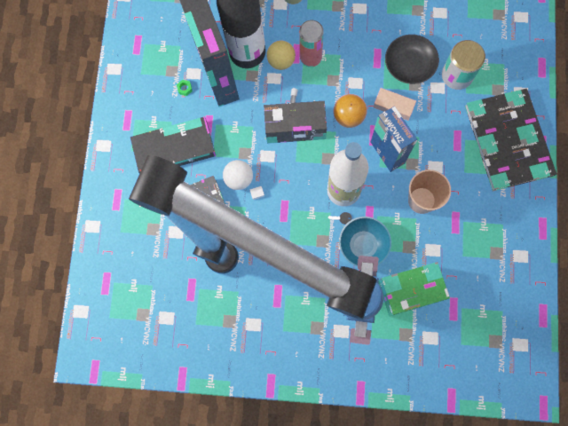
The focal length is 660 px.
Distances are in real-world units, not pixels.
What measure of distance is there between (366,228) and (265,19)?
1.847 ft

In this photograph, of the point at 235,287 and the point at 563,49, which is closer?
the point at 235,287

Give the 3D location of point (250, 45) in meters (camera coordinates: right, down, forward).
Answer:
(-0.073, -0.368, 1.446)

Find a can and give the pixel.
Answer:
(463, 64)

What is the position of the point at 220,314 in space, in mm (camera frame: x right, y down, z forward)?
(-139, 222, 1437)

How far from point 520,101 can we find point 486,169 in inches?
7.00

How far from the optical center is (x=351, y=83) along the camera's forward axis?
5.047 ft

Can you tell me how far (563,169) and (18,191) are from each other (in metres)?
1.82

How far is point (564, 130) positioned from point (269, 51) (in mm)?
1203

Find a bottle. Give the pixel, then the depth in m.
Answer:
(347, 175), 1.270 m

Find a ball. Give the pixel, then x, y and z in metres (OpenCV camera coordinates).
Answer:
(280, 55), at (-0.007, -0.357, 1.491)

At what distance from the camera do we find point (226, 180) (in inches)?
56.97

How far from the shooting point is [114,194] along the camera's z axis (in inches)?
59.09

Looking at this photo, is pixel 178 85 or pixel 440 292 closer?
pixel 440 292

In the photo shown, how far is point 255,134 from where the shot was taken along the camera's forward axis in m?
1.52

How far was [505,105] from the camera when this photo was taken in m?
1.50

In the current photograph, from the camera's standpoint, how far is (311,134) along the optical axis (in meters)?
1.47

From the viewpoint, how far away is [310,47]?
1.45 meters

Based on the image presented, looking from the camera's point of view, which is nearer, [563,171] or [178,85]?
[178,85]

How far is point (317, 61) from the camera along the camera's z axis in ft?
5.01

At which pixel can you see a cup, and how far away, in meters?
(429, 191), 1.475 meters
